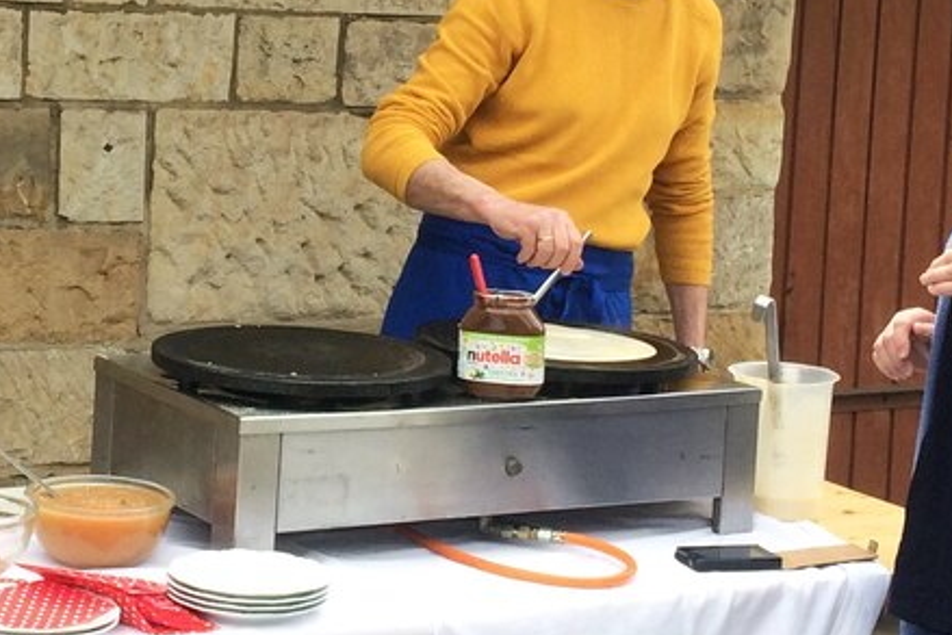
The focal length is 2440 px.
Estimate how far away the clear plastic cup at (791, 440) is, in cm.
384.2
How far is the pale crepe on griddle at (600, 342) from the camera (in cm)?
366.2
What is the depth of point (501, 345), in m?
3.340
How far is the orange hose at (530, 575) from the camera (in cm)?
340.4
